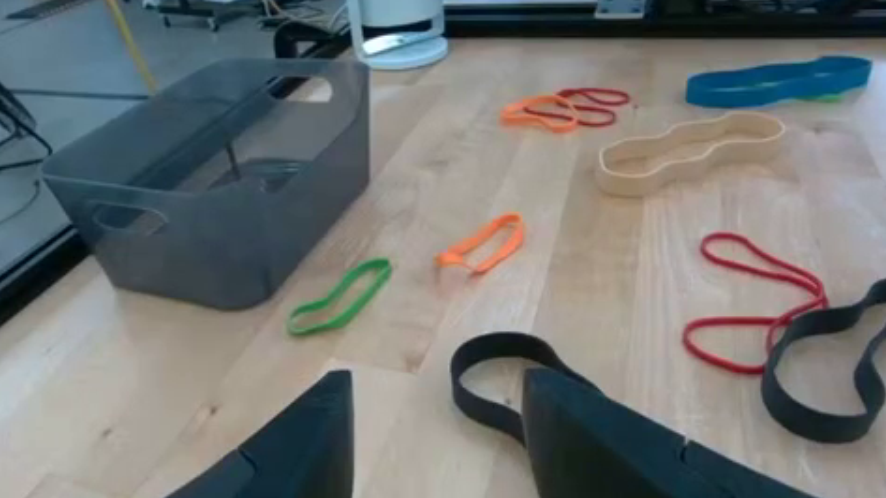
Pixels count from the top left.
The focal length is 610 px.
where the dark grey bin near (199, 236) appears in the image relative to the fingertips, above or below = above
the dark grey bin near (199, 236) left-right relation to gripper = left
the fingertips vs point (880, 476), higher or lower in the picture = higher
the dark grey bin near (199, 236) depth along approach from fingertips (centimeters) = 21
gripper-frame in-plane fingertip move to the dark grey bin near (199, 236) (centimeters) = left by 10; down by 3
